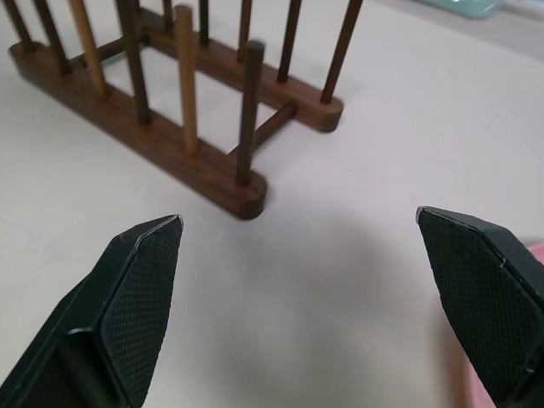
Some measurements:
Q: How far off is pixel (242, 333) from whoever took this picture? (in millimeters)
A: 147 mm or so.
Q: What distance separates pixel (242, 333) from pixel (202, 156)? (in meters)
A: roughly 0.099 m
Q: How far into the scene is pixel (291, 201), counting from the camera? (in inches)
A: Estimated at 7.8 in.
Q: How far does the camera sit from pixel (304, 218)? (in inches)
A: Close to 7.5 in.
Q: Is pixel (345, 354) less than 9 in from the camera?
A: Yes.
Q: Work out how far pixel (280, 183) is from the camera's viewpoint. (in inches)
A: Roughly 8.2 in from the viewpoint.
